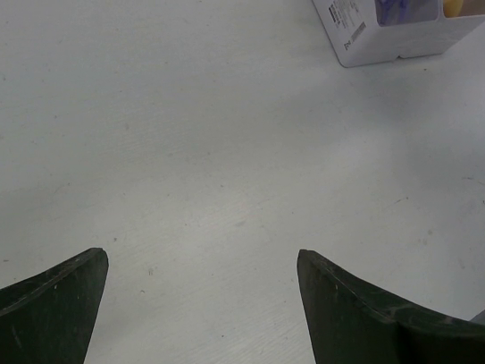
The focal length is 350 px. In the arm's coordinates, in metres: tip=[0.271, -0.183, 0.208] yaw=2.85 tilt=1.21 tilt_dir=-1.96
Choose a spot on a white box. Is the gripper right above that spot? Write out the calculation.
White box: at (361, 42)
Going straight down, the gripper lands at: (157, 298)
Error right in the picture ≈ 0.216 m
Error up in the picture ≈ 0.292 m
Picture right, in the arm's axes = (cos(yaw), sin(yaw)) = (cos(2.85), sin(2.85)) = (-0.958, 0.287)
Picture up, in the arm's axes = (-sin(yaw), cos(yaw)) = (-0.287, -0.958)
Move = error right · picture right + error up · picture up = 0.216 · (-0.958, 0.287) + 0.292 · (-0.287, -0.958) = (-0.291, -0.218) m
Goal = tip + move = (0.271, -0.183) + (-0.291, -0.218) = (-0.020, -0.401) m
Length of the move = √((-0.291)² + (-0.218)²) = 0.364 m
Lined up (within 0.02 m)? 0.364 ≥ 0.02, so no
